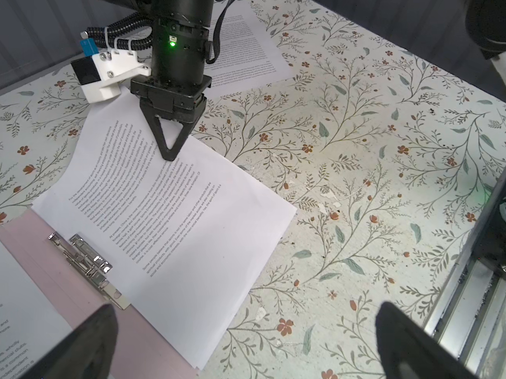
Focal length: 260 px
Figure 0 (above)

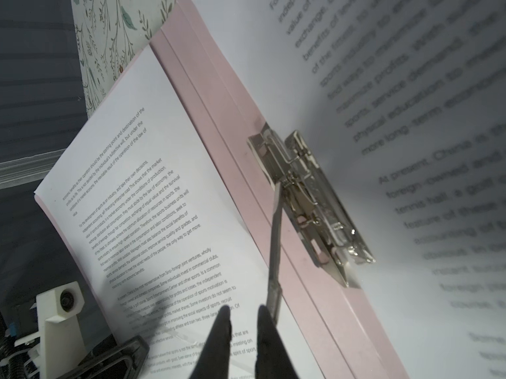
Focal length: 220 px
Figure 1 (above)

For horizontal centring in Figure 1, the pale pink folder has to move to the left.
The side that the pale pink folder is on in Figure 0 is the left.
